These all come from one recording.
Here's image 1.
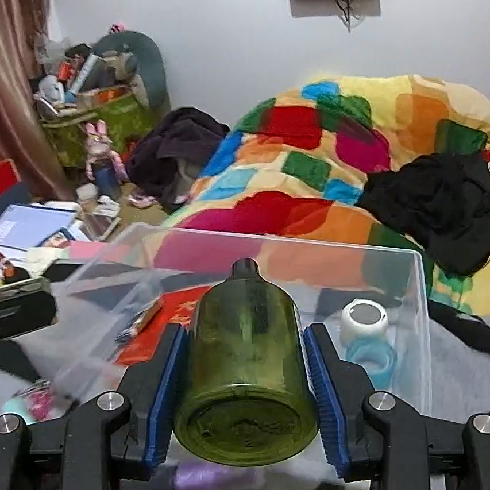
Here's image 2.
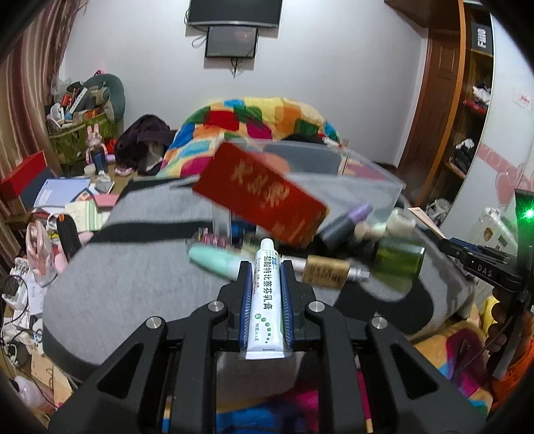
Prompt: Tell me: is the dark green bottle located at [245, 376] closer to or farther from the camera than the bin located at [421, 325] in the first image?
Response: closer

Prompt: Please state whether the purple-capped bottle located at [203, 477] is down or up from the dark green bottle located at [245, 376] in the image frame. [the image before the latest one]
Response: down

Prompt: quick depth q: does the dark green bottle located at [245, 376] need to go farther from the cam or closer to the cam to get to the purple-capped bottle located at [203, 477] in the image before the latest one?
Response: farther

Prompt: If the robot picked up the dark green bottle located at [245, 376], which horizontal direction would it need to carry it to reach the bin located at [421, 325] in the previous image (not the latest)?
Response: right

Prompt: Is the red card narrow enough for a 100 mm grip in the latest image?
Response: yes

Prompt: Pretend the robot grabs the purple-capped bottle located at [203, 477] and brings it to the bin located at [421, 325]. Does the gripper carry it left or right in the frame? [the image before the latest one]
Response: right

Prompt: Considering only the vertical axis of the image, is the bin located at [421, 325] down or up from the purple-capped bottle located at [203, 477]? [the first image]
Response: up

